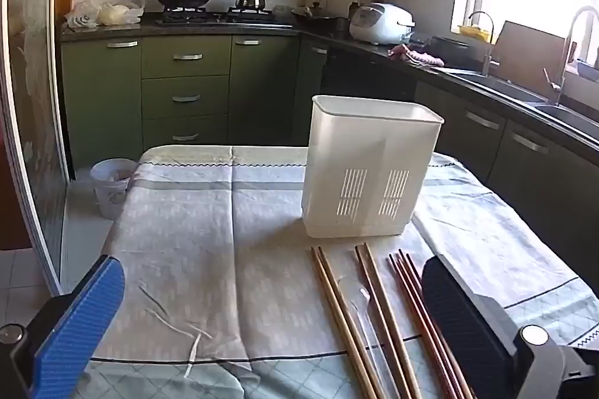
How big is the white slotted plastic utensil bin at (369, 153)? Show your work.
Physical span ≈ 16.6 cm
Opposite edges: (364, 236), (379, 99)
Apparent span = √((379 − 364)² + (236 − 99)²) = 138 px
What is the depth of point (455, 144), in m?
1.10
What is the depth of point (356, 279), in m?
0.36
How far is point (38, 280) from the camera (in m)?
1.10
